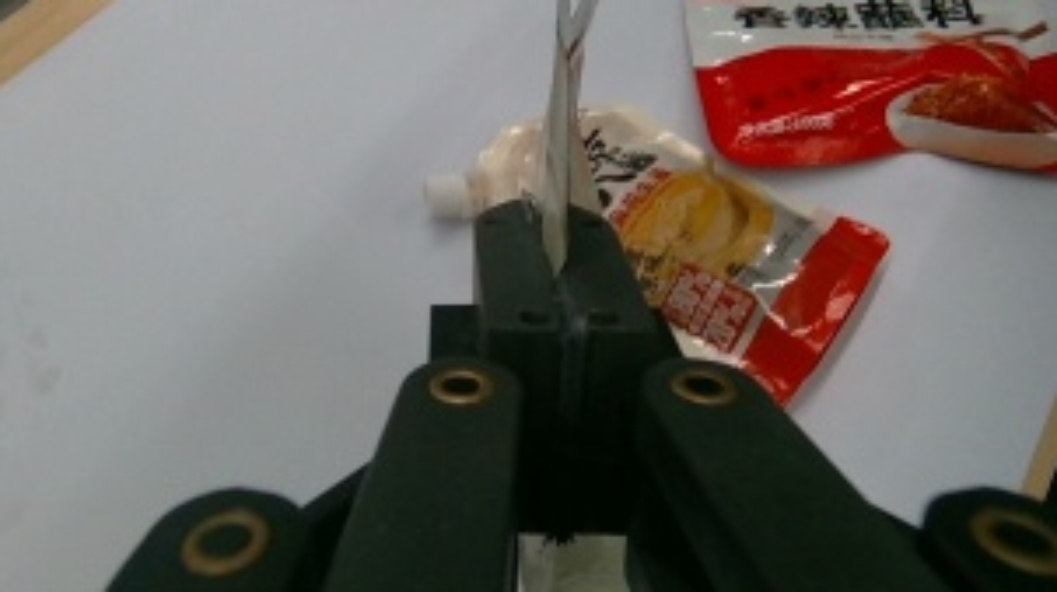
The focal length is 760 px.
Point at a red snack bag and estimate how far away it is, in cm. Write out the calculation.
Position in the image: (873, 50)
Edge pixels: (688, 23), (1030, 1)
Span in pixels = sqrt((1030 - 688)^2 + (23 - 1)^2) = 343 px
Real span: about 15.4 cm
Depth = focal length * real span / span in pixels = 760 * 15.4 / 343 = 34.1 cm
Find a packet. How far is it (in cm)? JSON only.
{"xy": [754, 267], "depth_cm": 27.6}
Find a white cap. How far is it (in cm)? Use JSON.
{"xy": [446, 187], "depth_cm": 32.0}
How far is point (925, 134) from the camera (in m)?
0.315
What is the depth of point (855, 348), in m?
0.277
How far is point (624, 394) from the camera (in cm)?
8.2
